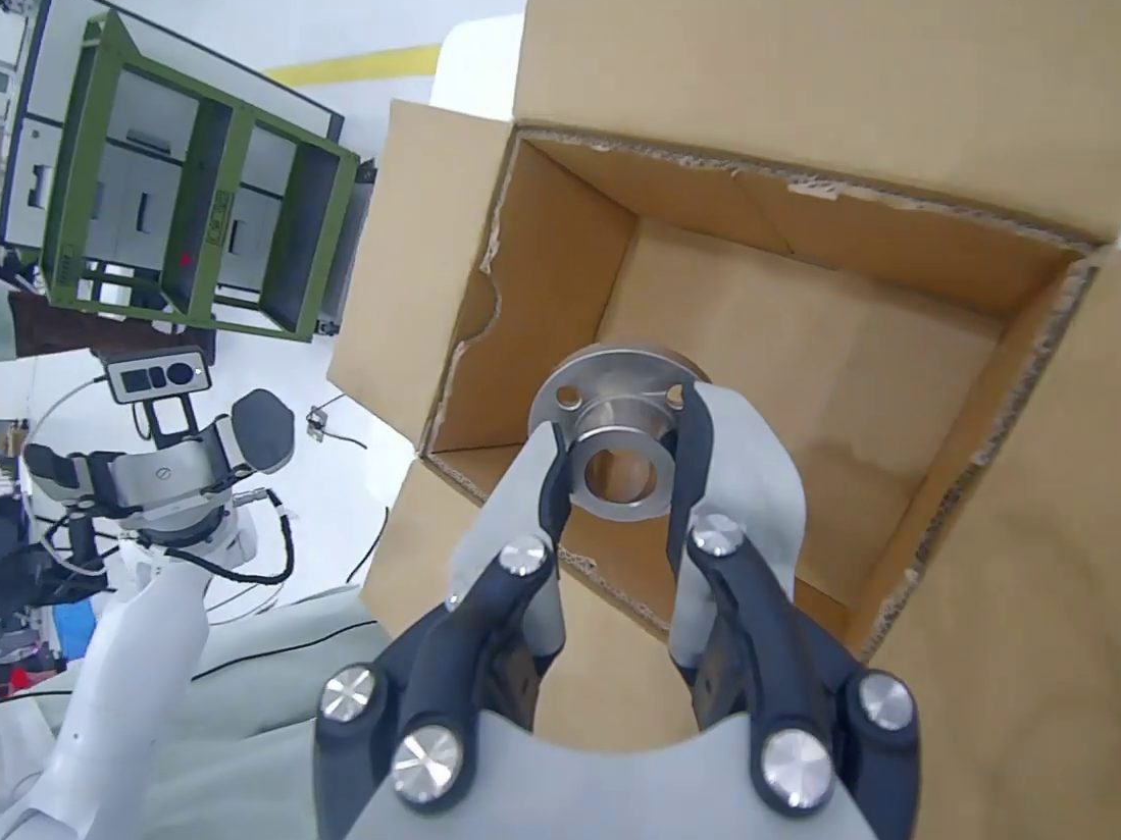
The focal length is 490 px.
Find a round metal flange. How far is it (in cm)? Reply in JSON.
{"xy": [614, 399], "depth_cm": 13.1}
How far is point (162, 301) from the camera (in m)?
1.41
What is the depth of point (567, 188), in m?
0.34
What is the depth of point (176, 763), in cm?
55.4
